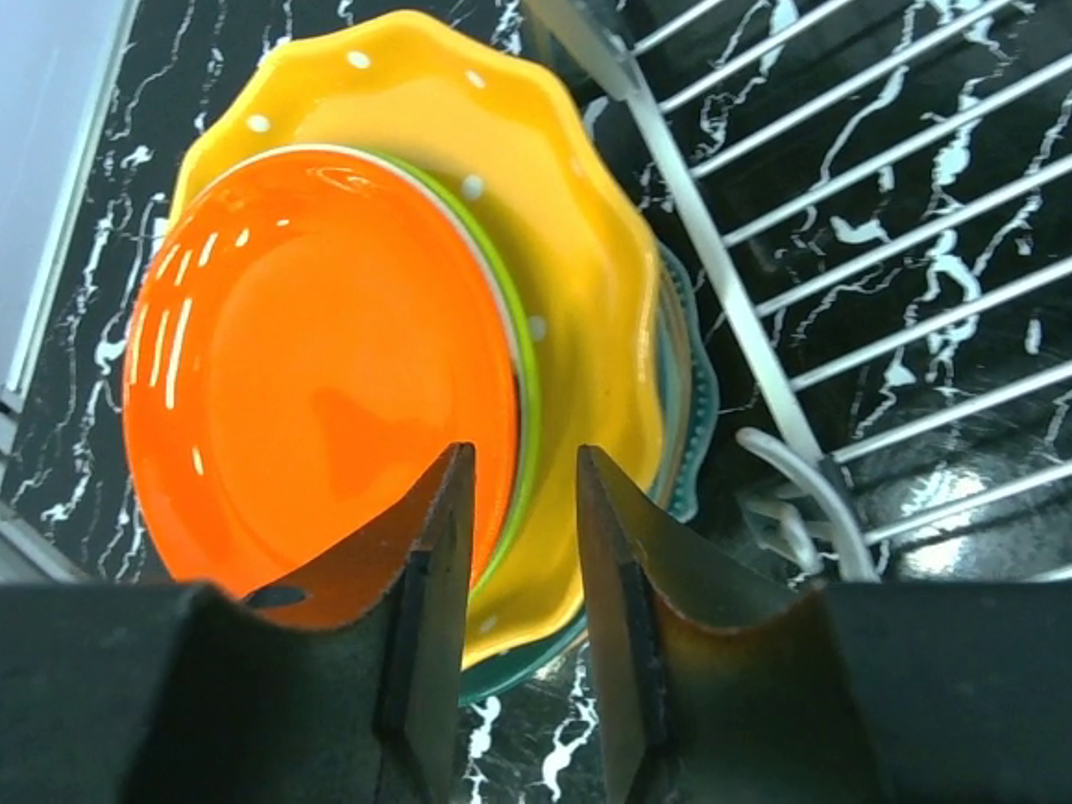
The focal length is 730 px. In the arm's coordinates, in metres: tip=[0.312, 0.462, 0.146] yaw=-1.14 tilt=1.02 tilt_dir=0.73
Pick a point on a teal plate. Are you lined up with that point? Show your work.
Teal plate: pixel (514, 666)
Spot straight below the gripper: (683, 447)
Error right in the image ≈ -0.032 m
Error up in the image ≈ -0.061 m
Image right, in the arm's axes = (cos(yaw), sin(yaw)) = (cos(-1.14), sin(-1.14)) = (0.418, -0.909)
Image up, in the arm's axes = (-sin(yaw), cos(yaw)) = (0.909, 0.418)
Move = error right × image right + error up × image up = -0.032 × (0.418, -0.909) + (-0.061) × (0.909, 0.418) = (-0.069, 0.004) m
Target = tip + move = (0.312, 0.462) + (-0.069, 0.004) = (0.243, 0.466) m
Length of the move = √((-0.069)² + 0.004²) = 0.069 m
Lined up (within 0.02 m)? 0.069 ≥ 0.02, so no
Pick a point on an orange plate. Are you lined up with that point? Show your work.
Orange plate: pixel (316, 331)
Spot straight below the gripper: (683, 447)
Error right in the image ≈ -0.082 m
Error up in the image ≈ 0.037 m
Image right, in the arm's axes = (cos(yaw), sin(yaw)) = (cos(-1.14), sin(-1.14)) = (0.418, -0.909)
Image up, in the arm's axes = (-sin(yaw), cos(yaw)) = (0.909, 0.418)
Move = error right × image right + error up × image up = -0.082 × (0.418, -0.909) + 0.037 × (0.909, 0.418) = (-0.001, 0.090) m
Target = tip + move = (0.312, 0.462) + (-0.001, 0.090) = (0.311, 0.552) m
Length of the move = √((-0.001)² + 0.090²) = 0.090 m
Lined up (within 0.02 m)? 0.090 ≥ 0.02, so no
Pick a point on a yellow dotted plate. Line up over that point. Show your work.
Yellow dotted plate: pixel (396, 84)
Spot straight below the gripper: (683, 447)
Error right in the image ≈ -0.060 m
Error up in the image ≈ 0.110 m
Image right, in the arm's axes = (cos(yaw), sin(yaw)) = (cos(-1.14), sin(-1.14)) = (0.418, -0.909)
Image up, in the arm's axes = (-sin(yaw), cos(yaw)) = (0.909, 0.418)
Move = error right × image right + error up × image up = -0.060 × (0.418, -0.909) + 0.110 × (0.909, 0.418) = (0.075, 0.101) m
Target = tip + move = (0.312, 0.462) + (0.075, 0.101) = (0.387, 0.563) m
Length of the move = √(0.075² + 0.101²) = 0.126 m
Lined up before moving (within 0.02 m)? 0.126 ≥ 0.02, so no
